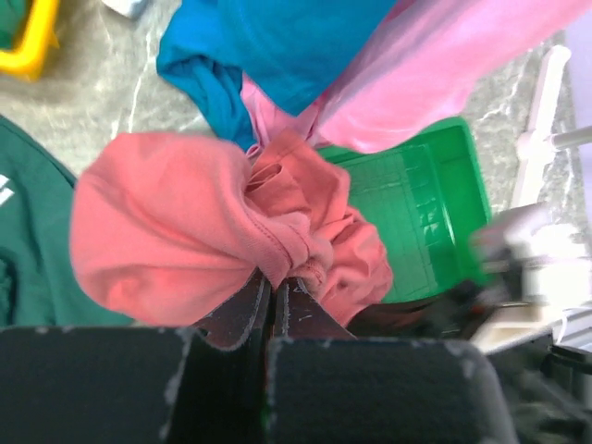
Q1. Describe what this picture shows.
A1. A dark gripper holds a crumpled coral cloth partly over a green bin, with more colourful fabric lying around on a grey marbled surface.

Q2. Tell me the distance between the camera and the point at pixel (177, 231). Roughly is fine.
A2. 141mm

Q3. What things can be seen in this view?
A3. There are coral, blue, pink and dark green cloths, a green bin, part of a yellow container, a white rack-like frame and a dark gripper.

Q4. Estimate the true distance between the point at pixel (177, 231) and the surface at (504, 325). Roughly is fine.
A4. 170mm

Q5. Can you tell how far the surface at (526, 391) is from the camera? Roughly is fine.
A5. 193mm

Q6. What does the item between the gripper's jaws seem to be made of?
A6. It seems to be made of soft, thin fabric.

